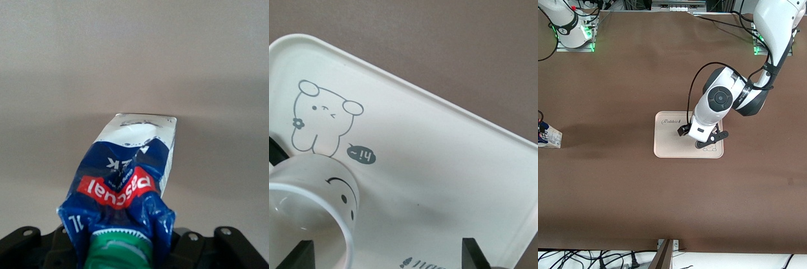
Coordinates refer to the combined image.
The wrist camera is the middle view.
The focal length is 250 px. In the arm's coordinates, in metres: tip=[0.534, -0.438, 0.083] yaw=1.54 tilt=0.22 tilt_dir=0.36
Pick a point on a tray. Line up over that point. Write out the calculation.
Tray: pixel (469, 166)
Going straight down, the gripper lands at: (387, 188)
Error right in the picture ~ 0.081 m
Error up in the picture ~ 0.018 m
Picture right, in the arm's axes = (cos(yaw), sin(yaw)) = (cos(1.54), sin(1.54)) = (0.031, 1.000)
Picture up, in the arm's axes = (-sin(yaw), cos(yaw)) = (-1.000, 0.031)
Move = error right * picture right + error up * picture up = 0.081 * (0.031, 1.000) + 0.018 * (-1.000, 0.031) = (-0.015, 0.082) m
Target = tip + move = (0.534, -0.438) + (-0.015, 0.082) = (0.519, -0.356) m
Length of the move = sqrt((-0.015)**2 + 0.082**2) = 0.083 m
Lined up already (within 0.02 m)? 0.083 >= 0.02, so no
